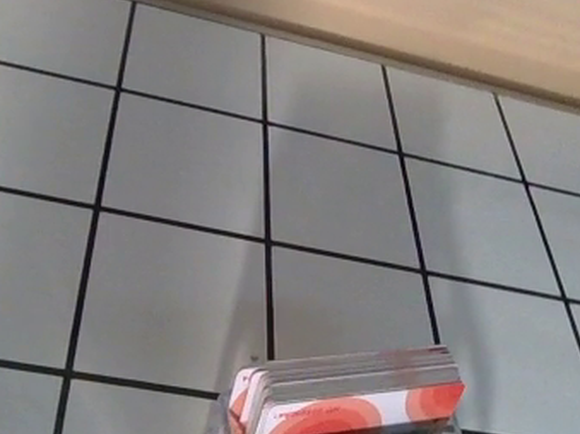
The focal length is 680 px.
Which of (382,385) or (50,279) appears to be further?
(50,279)

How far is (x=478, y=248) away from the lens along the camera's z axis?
0.453m

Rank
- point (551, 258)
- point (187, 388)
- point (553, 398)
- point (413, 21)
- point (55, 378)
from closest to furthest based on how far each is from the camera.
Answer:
1. point (55, 378)
2. point (187, 388)
3. point (553, 398)
4. point (551, 258)
5. point (413, 21)

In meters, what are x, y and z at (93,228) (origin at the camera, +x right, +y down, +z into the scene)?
(-0.106, 0.006, 0.354)

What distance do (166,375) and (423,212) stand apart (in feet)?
0.703

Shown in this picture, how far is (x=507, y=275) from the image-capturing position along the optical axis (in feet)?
1.466

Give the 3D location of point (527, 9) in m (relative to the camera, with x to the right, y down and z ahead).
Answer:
(0.186, -0.164, 0.563)

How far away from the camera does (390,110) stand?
1.686 feet

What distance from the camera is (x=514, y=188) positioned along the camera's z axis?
0.506 metres

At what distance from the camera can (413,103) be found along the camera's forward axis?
0.528 metres

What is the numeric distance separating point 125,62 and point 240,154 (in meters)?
0.102

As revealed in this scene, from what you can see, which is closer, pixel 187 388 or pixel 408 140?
pixel 187 388

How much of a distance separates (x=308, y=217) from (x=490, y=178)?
0.524ft

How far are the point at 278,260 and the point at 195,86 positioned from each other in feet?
0.471

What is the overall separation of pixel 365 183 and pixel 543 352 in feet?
0.482

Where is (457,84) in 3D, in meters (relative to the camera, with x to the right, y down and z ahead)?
(0.133, -0.106, 0.566)

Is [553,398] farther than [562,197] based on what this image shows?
No

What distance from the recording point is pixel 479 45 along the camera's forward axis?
585mm

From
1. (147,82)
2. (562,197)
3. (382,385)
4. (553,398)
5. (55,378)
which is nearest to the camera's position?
(382,385)

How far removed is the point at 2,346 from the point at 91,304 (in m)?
0.048

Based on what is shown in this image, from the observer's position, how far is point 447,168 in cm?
49.5

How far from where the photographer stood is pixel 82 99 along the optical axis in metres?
0.410

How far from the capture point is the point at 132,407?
0.302 m
